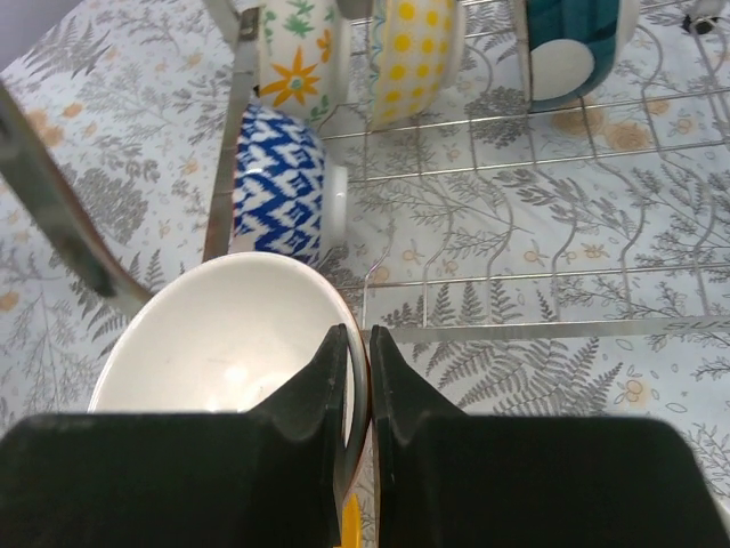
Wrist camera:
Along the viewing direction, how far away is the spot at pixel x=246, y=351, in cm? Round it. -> 20 centimeters.
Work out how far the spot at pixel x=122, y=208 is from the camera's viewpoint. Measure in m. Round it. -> About 0.42 meters.
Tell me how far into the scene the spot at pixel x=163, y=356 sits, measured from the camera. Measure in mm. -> Estimated at 189 millimeters.
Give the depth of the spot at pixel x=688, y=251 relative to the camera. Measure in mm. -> Close to 300 millimeters.
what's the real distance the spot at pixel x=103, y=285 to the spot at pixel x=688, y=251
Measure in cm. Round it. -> Best guess: 36 centimeters.
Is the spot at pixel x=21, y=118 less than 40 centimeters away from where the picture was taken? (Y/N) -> Y
